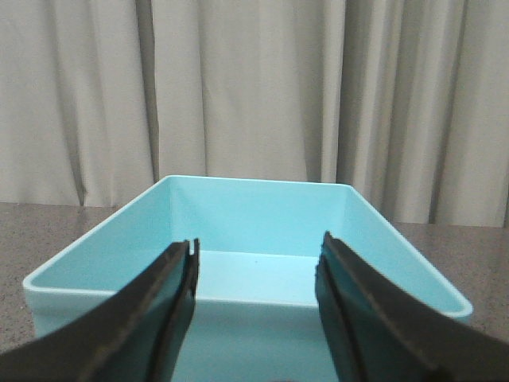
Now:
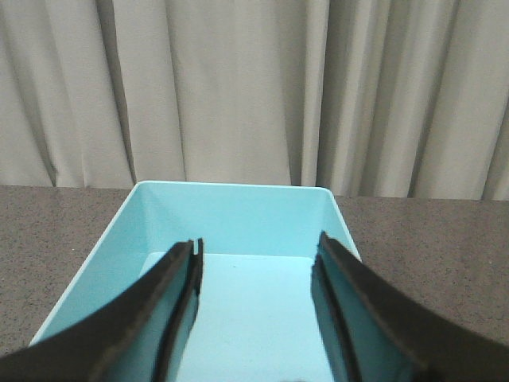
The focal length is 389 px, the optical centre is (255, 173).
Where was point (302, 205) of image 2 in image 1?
[321, 202]
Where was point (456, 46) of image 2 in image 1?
[462, 75]
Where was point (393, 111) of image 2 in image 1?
[407, 136]
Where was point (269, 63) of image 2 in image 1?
[288, 87]
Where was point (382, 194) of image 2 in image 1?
[402, 219]
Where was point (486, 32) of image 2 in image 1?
[489, 60]
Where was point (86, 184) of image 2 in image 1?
[112, 204]
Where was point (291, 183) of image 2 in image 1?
hidden
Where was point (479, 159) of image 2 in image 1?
[497, 183]
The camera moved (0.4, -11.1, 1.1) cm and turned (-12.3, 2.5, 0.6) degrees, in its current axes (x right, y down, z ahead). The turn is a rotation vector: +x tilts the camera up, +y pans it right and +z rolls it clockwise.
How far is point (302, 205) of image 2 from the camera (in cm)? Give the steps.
Same point in image 1: (321, 202)
Lens distortion: small
With the camera's turn undone = (321, 202) rotated by (12.3, -2.5, -0.6) degrees = (304, 118)
Shift in y = 118 - 205 = -87 px
Pixels from centre = 118 - 173 = -55 px
Depth = (focal length * move down - pixels from centre * move ahead) / shift = (389 * (-11.1) - (-55) * 1.1) / (-87) = (-4317.9 - (-60.5)) / (-87) = -4257.4 / (-87) = 48.9 cm
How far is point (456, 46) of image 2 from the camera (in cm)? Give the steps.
Same point in image 1: (462, 75)
Lens distortion: small
With the camera's turn undone = (462, 75) rotated by (12.3, -2.5, -0.6) degrees = (455, -19)
Shift in y = -19 - 46 = -65 px
Pixels from centre = -19 - 173 = -192 px
Depth = (focal length * move down - pixels from centre * move ahead) / shift = (389 * (-11.1) - (-192) * 1.1) / (-65) = (-4317.9 - (-211.2)) / (-65) = -4106.7 / (-65) = 63.2 cm
